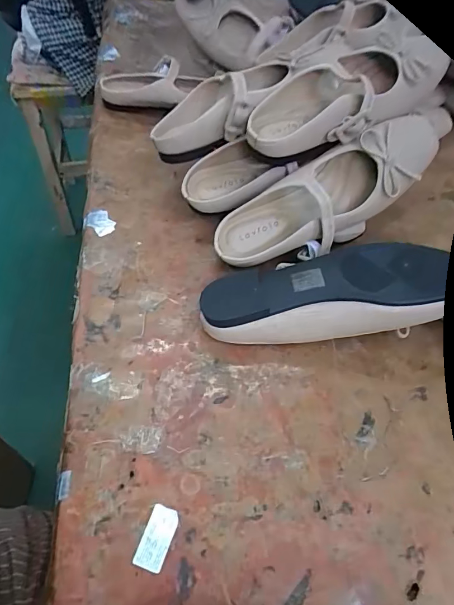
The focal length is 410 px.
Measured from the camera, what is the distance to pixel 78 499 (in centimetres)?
30.7

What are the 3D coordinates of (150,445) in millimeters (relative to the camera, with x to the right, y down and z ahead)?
(-62, 116, 334)

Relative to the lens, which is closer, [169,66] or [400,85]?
[400,85]

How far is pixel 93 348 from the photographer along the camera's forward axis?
385mm

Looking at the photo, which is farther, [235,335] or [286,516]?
[235,335]

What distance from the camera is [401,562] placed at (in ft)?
0.955

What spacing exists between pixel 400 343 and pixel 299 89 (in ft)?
0.905

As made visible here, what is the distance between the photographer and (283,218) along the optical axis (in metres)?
0.444

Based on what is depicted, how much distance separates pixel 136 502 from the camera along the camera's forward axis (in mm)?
309

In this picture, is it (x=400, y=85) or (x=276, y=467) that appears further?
(x=400, y=85)

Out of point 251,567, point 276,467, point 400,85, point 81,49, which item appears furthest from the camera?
point 81,49

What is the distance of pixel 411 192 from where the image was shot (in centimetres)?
51.8

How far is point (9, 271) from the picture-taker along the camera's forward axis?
1.373m

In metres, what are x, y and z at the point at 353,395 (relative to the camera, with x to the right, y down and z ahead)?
(0.113, 0.083, 0.368)

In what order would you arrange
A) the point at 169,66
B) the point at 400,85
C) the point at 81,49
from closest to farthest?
the point at 400,85, the point at 169,66, the point at 81,49

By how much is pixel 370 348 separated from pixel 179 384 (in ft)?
0.606

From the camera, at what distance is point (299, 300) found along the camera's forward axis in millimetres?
364

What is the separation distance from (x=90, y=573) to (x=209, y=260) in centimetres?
29.8

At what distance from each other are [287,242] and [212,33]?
1.347 ft

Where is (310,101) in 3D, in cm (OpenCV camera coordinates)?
(8.9, -21.4, 43.7)

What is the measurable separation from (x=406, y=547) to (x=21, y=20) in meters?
1.237

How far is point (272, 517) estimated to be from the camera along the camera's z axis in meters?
0.307

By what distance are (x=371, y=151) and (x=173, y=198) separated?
23.5 cm
